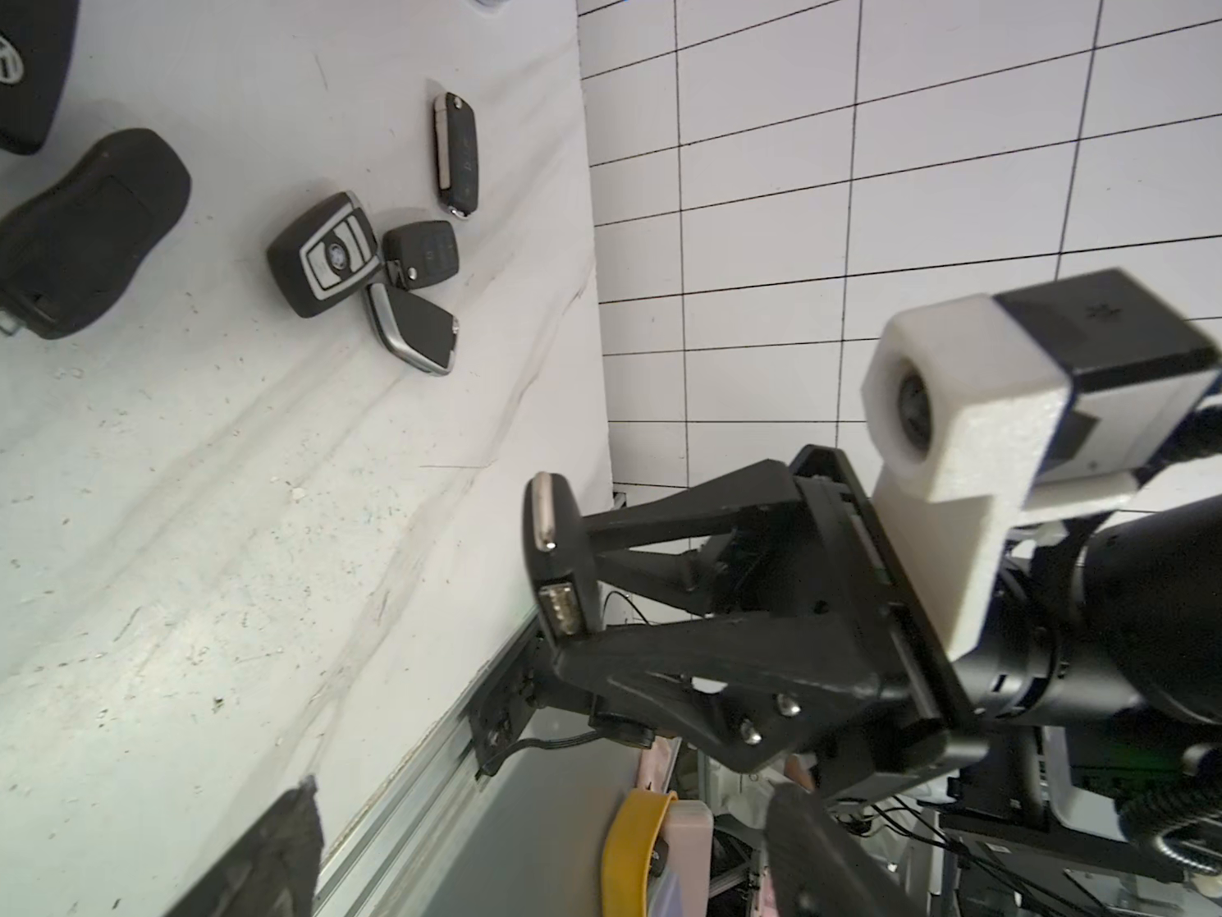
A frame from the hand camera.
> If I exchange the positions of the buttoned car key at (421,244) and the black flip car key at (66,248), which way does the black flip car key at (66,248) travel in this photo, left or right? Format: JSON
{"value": "right"}
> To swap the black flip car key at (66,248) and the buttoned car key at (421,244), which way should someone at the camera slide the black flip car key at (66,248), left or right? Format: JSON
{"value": "right"}
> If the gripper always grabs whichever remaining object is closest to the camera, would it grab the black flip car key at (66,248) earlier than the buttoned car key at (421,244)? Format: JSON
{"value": "yes"}
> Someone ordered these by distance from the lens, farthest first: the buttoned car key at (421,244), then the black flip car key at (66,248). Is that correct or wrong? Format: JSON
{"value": "correct"}
